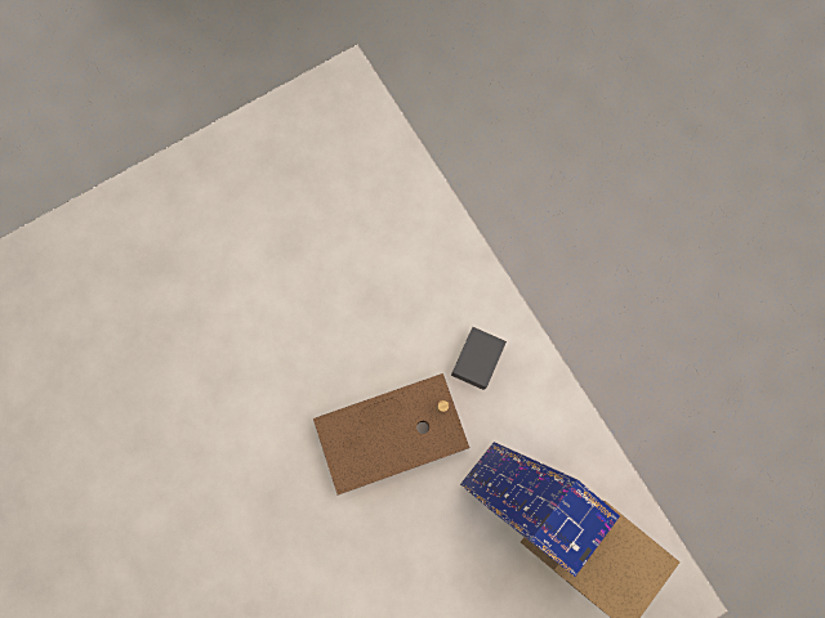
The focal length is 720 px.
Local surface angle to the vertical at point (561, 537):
77°
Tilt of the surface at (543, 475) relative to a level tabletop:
77°
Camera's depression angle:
79°
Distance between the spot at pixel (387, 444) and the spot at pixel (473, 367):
5 inches
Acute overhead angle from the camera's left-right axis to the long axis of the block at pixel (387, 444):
19°
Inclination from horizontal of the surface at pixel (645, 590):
0°
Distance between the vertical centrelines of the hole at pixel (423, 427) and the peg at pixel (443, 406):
1 inch
